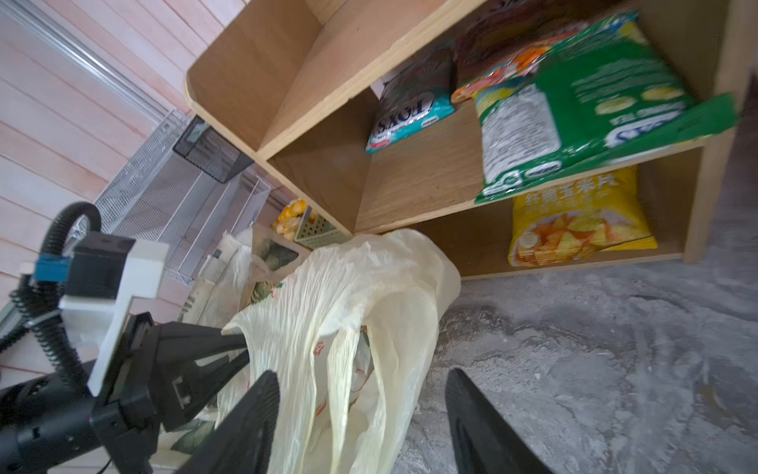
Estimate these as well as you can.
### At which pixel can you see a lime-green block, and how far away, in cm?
not in the image

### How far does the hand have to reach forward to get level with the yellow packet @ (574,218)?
21.7 cm

